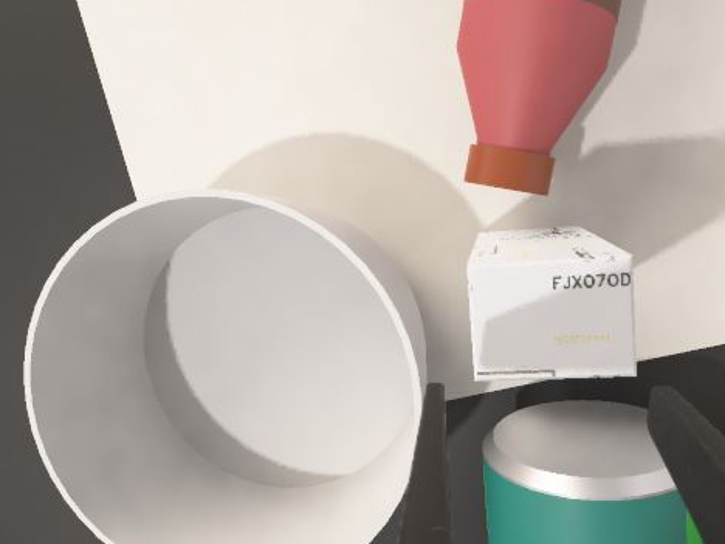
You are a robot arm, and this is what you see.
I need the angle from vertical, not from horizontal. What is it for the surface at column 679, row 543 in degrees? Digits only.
54

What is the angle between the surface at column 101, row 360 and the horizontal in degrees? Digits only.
84

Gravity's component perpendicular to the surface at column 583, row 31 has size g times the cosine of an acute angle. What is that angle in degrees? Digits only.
33

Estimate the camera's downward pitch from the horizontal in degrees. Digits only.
75

